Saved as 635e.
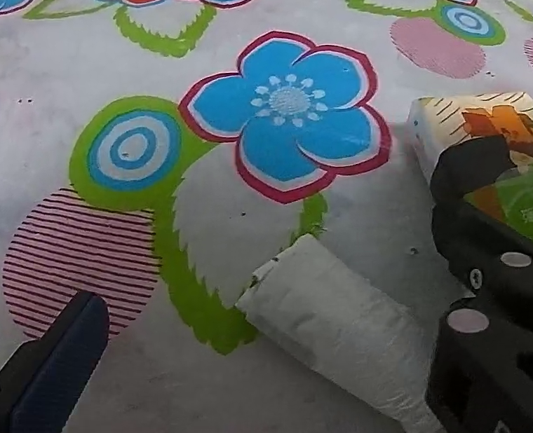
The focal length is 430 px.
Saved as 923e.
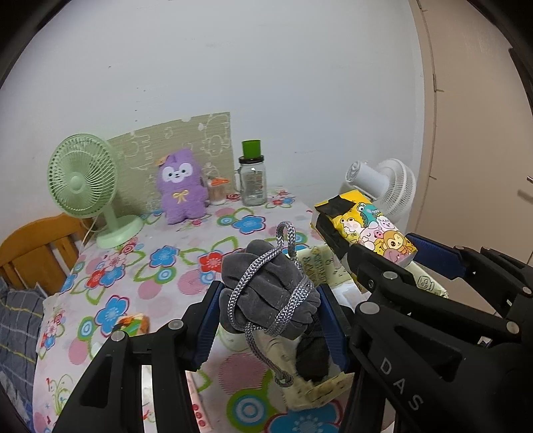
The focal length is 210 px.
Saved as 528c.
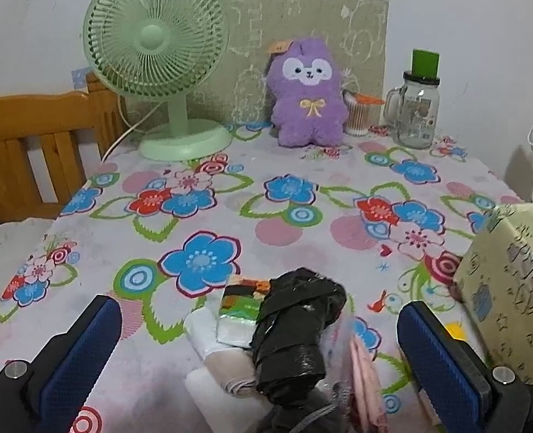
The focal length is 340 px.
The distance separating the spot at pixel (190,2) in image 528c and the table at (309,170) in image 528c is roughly 308 mm.
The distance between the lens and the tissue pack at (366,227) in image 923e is 134 mm.
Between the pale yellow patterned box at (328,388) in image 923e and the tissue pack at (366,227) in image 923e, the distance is 119 mm.
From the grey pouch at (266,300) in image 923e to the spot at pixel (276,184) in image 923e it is 691 mm.
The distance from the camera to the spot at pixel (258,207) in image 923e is 592 mm.
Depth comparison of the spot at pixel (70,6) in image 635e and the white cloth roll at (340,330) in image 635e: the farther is the spot at pixel (70,6) in image 635e.
